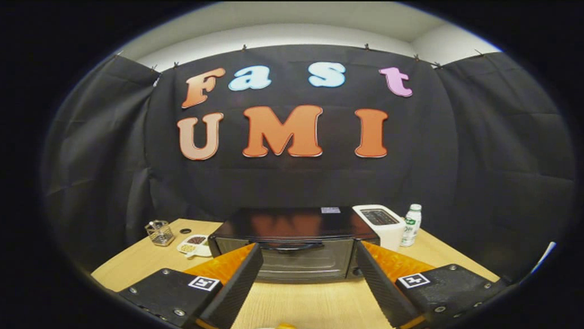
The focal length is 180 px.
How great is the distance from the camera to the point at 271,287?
13.83 inches

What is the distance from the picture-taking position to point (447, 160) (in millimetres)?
684

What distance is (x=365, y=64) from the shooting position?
29.46 inches

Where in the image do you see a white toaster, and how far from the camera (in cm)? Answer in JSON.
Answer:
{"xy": [379, 223], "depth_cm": 44.5}

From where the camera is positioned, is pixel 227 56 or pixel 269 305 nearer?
pixel 269 305

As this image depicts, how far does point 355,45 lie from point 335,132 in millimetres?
621

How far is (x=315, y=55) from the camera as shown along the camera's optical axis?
76.6 cm

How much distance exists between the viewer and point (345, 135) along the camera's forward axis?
77.5 cm

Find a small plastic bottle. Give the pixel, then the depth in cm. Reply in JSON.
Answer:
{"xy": [410, 225], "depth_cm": 44.9}

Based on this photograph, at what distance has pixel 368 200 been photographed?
2.535 feet

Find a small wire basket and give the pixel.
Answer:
(159,232)

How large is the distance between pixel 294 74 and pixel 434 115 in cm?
76.1

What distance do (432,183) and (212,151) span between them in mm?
1123

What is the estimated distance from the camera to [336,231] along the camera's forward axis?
1.227 feet

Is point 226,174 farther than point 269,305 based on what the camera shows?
Yes

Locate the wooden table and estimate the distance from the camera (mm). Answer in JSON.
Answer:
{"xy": [309, 305], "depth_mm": 282}

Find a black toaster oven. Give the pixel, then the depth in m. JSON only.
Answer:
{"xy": [295, 242], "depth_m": 0.334}

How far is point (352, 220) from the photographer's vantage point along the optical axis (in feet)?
1.426

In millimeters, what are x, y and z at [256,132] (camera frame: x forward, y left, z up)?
(811, 162, 170)

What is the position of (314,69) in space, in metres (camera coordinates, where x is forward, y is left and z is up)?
(0.772, -0.096, 0.542)

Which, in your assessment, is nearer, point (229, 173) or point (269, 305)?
point (269, 305)

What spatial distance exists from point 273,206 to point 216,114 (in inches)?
23.49
